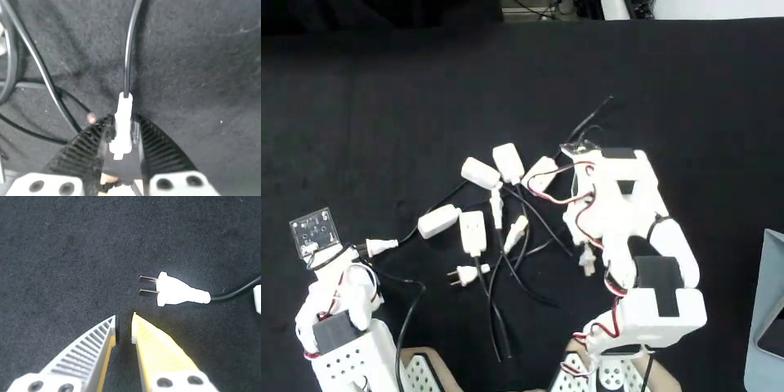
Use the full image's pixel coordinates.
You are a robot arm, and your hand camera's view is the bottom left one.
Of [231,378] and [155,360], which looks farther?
[231,378]

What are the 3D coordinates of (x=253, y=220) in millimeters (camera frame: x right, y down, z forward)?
(103, -57, 149)

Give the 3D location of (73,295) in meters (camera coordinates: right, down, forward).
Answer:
(-0.041, 0.003, 0.145)

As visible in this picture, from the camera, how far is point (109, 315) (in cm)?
14.3

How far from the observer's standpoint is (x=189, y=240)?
5.82 inches

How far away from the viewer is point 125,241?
149 millimetres

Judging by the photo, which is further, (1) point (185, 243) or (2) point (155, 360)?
(1) point (185, 243)

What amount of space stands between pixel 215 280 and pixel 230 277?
0.038 ft

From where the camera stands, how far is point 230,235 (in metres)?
0.15

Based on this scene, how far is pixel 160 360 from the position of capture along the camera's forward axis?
0.286 ft

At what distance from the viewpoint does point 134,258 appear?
14.7 centimetres

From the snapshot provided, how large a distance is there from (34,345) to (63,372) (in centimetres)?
7.6

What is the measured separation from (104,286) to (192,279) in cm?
6.8

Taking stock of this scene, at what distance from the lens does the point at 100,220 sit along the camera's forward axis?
15.1cm

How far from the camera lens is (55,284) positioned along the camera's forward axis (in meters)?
0.15

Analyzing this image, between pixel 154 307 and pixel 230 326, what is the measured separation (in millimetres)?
58

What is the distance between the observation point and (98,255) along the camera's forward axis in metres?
0.15

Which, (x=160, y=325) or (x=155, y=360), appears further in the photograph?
(x=160, y=325)

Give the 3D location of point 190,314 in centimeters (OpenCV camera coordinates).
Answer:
(4.9, 1.7, 14.1)

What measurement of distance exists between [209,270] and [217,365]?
7.1 cm

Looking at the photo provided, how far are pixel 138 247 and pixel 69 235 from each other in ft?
0.19
